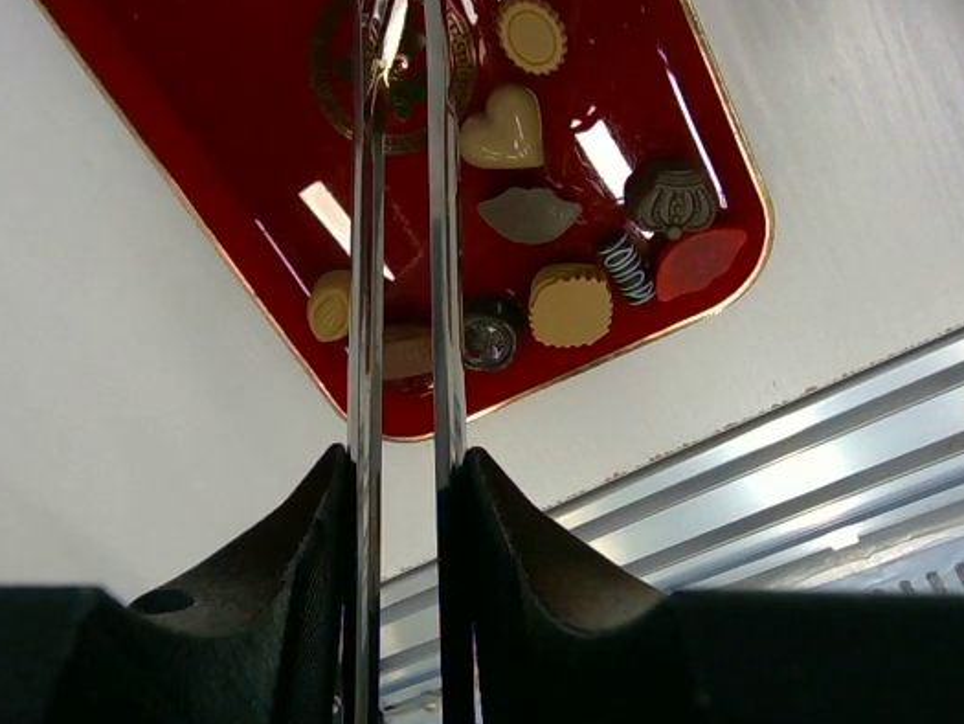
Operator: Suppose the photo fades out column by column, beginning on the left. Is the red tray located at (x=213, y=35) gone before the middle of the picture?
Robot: Yes.
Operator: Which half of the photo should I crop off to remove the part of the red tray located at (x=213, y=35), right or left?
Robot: Left.
